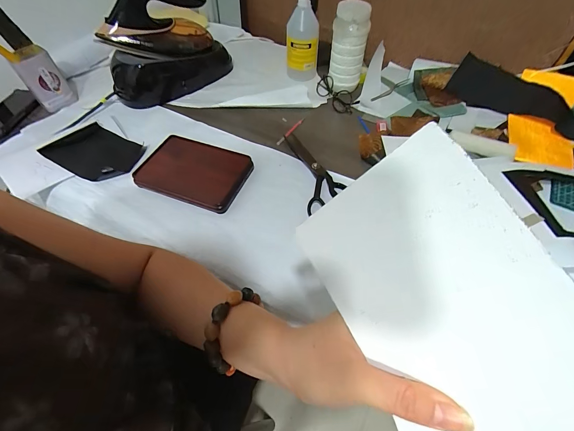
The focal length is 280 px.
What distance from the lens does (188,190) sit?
0.495m

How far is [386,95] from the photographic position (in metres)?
0.705

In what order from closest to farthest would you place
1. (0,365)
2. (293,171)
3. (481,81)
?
(0,365), (293,171), (481,81)

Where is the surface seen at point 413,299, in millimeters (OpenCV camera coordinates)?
(75, 50, 169)

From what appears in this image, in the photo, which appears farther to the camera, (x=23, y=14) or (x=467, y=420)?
(x=23, y=14)

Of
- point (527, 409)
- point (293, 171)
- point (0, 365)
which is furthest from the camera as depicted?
point (293, 171)

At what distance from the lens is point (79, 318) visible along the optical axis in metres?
0.217

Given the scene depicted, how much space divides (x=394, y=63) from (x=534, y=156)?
425mm

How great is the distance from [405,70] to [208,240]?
659 mm

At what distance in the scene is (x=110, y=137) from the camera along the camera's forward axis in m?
0.605

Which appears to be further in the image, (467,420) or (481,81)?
(481,81)

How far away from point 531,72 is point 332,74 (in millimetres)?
435

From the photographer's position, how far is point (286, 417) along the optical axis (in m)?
0.942

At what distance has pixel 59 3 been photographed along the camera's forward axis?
2.065 feet

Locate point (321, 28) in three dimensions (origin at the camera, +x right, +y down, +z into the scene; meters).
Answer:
(0.105, -0.563, 0.857)

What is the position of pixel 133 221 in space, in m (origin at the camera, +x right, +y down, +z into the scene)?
(-0.269, 0.011, 0.496)

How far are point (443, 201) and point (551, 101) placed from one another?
2.416ft

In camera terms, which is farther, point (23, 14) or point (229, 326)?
point (23, 14)

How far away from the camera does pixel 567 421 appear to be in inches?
5.03

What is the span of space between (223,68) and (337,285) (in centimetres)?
76.2

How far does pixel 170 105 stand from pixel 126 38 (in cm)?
15.2

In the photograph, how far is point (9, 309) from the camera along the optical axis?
0.585ft

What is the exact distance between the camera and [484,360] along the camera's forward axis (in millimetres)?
150
